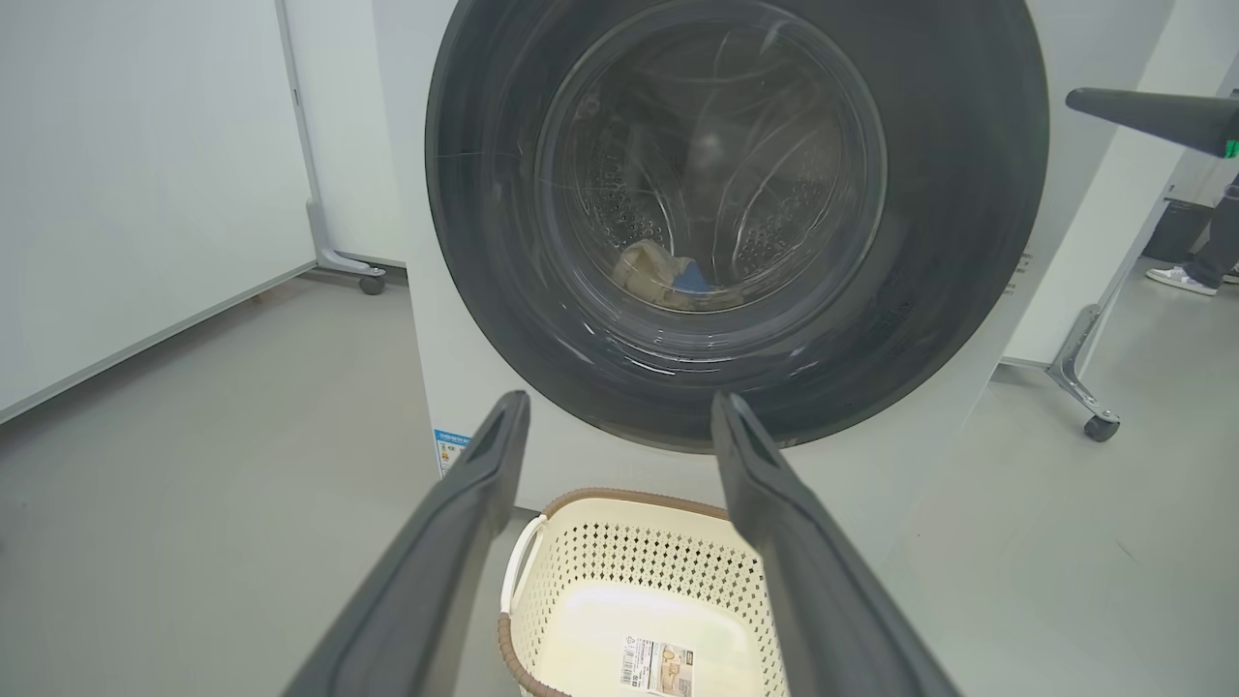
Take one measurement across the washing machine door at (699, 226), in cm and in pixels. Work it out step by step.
True size ≈ 46.3 cm
Opposite edges: (434, 226), (1031, 226)
Size in pixels = 1031 - 434 = 597 px
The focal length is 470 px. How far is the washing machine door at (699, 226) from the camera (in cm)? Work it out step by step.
Depth = focal length * true size / size in pixels = 470 * 46.3 / 597 = 36.5 cm
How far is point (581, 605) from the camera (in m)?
0.558
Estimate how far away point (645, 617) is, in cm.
54.9
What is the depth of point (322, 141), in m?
1.233
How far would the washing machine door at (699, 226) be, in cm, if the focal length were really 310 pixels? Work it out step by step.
Depth = focal length * true size / size in pixels = 310 * 46.3 / 597 = 24.0 cm
